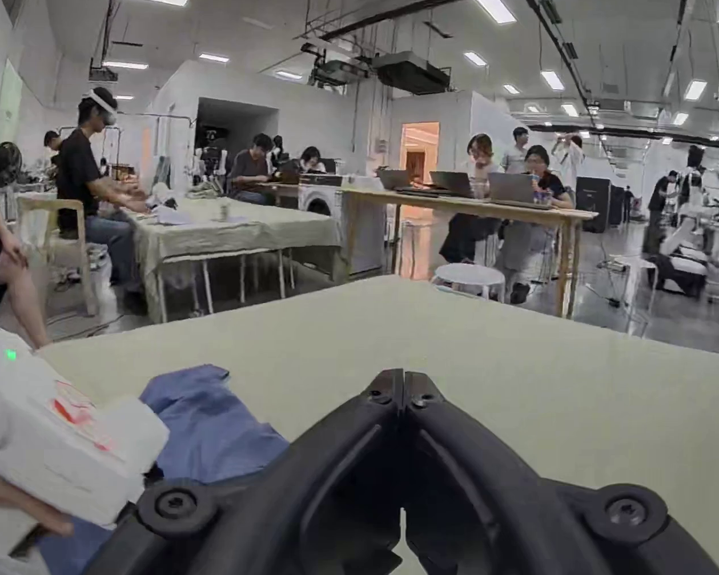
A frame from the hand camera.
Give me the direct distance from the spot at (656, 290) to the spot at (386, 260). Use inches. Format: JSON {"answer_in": 110}
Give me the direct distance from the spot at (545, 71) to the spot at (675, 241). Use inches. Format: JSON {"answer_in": 195}
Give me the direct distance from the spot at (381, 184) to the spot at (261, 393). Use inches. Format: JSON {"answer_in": 95}
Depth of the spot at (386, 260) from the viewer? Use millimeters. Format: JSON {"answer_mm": 3032}
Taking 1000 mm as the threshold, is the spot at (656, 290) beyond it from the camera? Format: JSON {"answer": true}
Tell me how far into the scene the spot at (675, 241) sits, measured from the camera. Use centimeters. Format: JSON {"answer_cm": 218}
